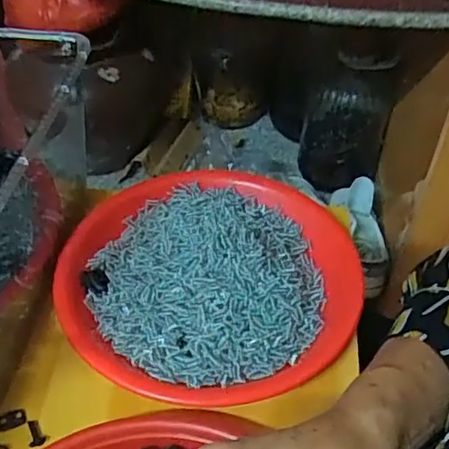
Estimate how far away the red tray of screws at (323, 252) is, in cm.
45.1
